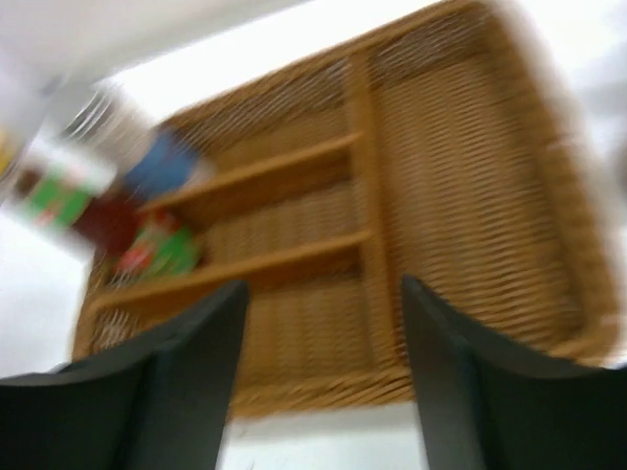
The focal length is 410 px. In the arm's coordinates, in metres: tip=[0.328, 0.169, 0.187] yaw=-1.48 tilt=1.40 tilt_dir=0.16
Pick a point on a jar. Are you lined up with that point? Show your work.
Jar: pixel (158, 161)
Spot straight below the gripper: (427, 365)
Error right in the picture: about -0.199 m
Error up in the picture: about 0.181 m
Picture right, in the arm's axes = (cos(yaw), sin(yaw)) = (cos(-1.48), sin(-1.48)) = (0.091, -0.996)
Picture up, in the arm's axes = (-sin(yaw), cos(yaw)) = (0.996, 0.091)
Move = error right * picture right + error up * picture up = -0.199 * (0.091, -0.996) + 0.181 * (0.996, 0.091) = (0.162, 0.215) m
Target = tip + move = (0.328, 0.169) + (0.162, 0.215) = (0.490, 0.384) m
Length of the move = sqrt(0.162^2 + 0.215^2) = 0.269 m
Lined up (within 0.02 m)? 0.269 >= 0.02, so no
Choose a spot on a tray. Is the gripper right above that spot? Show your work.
Tray: pixel (471, 187)
Spot straight below the gripper: (427, 365)
Error right in the picture: about 0.051 m
Error up in the picture: about 0.126 m
Picture right, in the arm's axes = (cos(yaw), sin(yaw)) = (cos(-1.48), sin(-1.48)) = (0.091, -0.996)
Picture up, in the arm's axes = (-sin(yaw), cos(yaw)) = (0.996, 0.091)
Move = error right * picture right + error up * picture up = 0.051 * (0.091, -0.996) + 0.126 * (0.996, 0.091) = (0.130, -0.039) m
Target = tip + move = (0.328, 0.169) + (0.130, -0.039) = (0.458, 0.130) m
Length of the move = sqrt(0.130^2 + (-0.039)^2) = 0.136 m
Lined up (within 0.02 m)? 0.136 >= 0.02, so no
